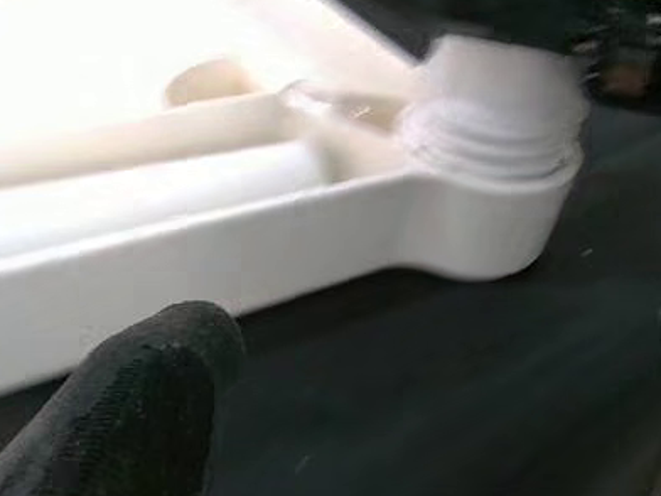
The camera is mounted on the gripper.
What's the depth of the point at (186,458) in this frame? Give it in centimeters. 7.7 centimeters
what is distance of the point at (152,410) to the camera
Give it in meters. 0.072 meters
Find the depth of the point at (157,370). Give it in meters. 0.076 meters
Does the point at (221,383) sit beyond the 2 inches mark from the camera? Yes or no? Yes
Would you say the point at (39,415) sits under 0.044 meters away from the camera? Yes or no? No
